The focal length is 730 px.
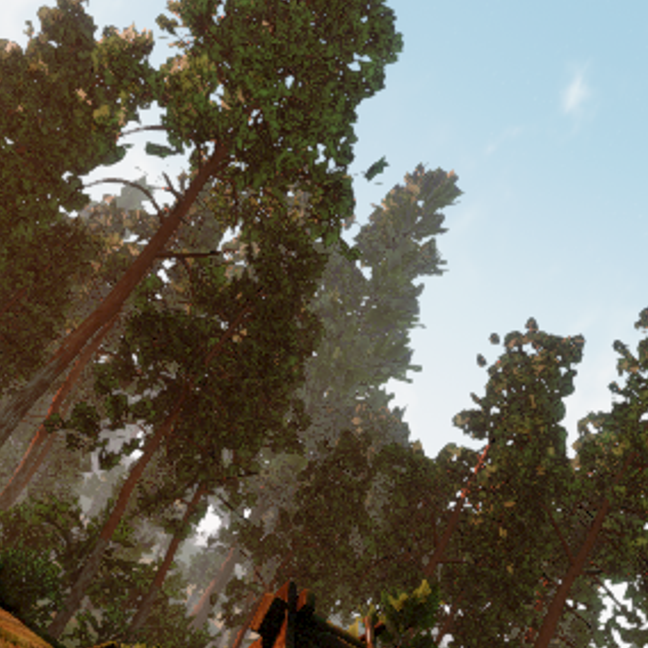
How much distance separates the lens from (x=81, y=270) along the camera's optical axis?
169 feet

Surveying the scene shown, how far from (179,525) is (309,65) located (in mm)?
30006

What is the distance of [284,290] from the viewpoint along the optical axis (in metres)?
46.2

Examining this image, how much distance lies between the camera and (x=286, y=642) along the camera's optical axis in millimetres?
9890

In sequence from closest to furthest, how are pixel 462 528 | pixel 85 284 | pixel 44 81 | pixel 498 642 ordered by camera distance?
pixel 498 642
pixel 44 81
pixel 462 528
pixel 85 284

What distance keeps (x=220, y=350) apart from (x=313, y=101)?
54.1 ft

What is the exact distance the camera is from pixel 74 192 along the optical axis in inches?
1866

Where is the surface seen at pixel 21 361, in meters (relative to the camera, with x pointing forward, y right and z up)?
(49.08, -21.23, -2.64)

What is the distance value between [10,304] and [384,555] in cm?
3260

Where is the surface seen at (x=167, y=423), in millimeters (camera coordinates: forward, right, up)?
(40333, -8944, -5627)

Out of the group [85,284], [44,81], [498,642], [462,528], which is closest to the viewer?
[498,642]

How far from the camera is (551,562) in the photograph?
56560 millimetres

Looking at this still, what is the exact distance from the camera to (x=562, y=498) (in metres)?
57.1

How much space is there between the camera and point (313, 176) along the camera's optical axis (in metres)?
44.4

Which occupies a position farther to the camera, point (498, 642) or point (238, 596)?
point (238, 596)

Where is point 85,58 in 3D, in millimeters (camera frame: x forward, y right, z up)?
(49765, -16580, 18255)

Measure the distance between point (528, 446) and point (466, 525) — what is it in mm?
7913

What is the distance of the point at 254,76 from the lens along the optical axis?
38.8 metres

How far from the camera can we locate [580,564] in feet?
164

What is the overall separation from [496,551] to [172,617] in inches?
1049

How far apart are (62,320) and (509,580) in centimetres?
3340

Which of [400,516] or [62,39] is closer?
[62,39]

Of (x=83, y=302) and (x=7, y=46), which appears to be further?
(x=83, y=302)
